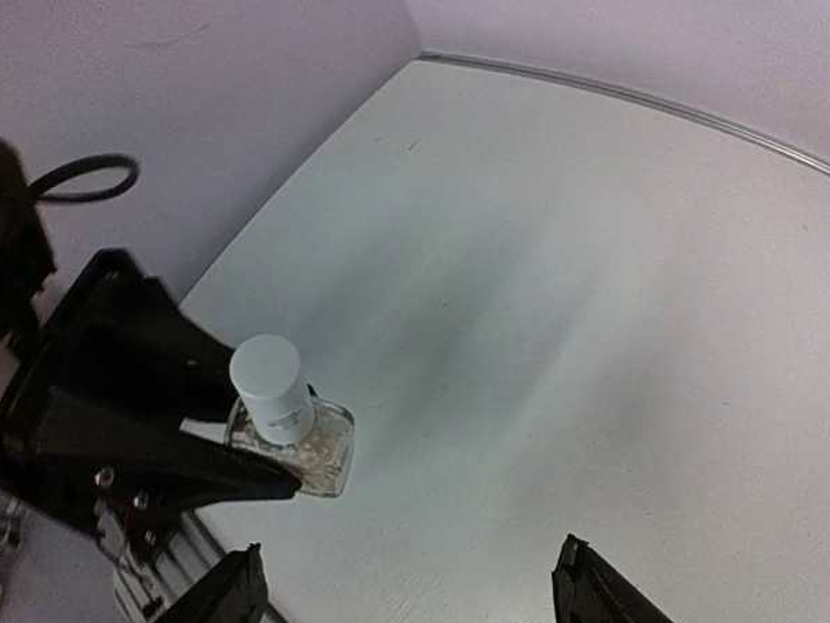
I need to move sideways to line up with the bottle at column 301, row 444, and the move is 1.2 inches left.
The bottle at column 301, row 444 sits 4.8 inches from the camera.
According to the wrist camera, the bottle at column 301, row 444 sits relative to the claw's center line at 0.3 inches up.
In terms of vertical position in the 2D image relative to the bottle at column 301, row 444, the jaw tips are further down.
